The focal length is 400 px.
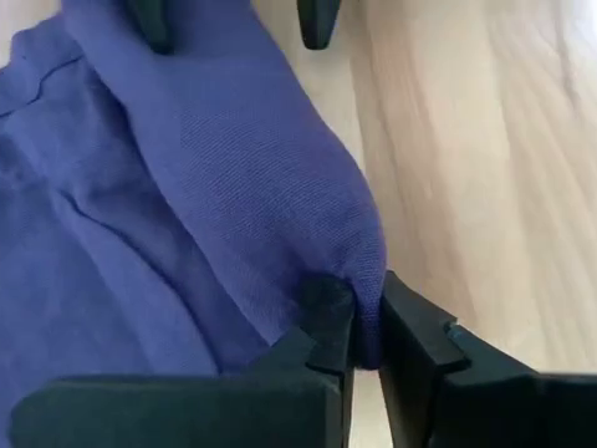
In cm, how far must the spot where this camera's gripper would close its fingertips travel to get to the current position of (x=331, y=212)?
2.6

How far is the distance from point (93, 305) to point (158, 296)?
0.76 inches

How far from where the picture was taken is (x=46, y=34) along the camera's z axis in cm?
13.0

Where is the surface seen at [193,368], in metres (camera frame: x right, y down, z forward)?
(-0.029, 0.041, 0.114)

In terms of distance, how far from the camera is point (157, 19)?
11.2cm

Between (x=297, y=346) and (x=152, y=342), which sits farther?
(x=152, y=342)

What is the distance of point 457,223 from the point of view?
121 mm

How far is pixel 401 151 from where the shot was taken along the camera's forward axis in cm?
12.3

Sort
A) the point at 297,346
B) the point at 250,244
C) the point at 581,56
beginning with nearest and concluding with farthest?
1. the point at 297,346
2. the point at 250,244
3. the point at 581,56

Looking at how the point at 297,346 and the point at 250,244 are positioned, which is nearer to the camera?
the point at 297,346

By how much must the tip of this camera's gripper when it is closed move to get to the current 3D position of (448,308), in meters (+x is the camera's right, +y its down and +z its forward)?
(0.028, 0.005, 0.010)

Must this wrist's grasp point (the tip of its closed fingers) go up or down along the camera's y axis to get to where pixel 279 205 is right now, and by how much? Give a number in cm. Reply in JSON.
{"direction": "up", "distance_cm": 2.5}

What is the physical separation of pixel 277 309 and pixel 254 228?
2.2 centimetres

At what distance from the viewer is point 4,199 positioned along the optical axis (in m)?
0.123

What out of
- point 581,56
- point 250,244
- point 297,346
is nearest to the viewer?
point 297,346

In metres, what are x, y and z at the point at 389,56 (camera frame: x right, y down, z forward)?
(0.029, -0.053, 0.126)

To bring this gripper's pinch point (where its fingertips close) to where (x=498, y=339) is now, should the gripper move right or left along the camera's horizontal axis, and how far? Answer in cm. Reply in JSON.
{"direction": "right", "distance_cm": 4.4}

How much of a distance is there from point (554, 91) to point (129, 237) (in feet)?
0.462

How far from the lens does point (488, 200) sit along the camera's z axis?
122mm

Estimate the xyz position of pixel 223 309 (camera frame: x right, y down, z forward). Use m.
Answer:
(-0.021, 0.024, 0.116)

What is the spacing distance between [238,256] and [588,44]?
134 mm

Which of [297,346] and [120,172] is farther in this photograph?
[120,172]

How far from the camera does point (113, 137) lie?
122mm

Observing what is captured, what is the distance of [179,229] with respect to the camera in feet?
0.393

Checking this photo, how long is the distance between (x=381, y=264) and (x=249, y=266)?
3.5 centimetres

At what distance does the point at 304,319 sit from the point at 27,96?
0.114 meters

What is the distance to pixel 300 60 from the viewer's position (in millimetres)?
125
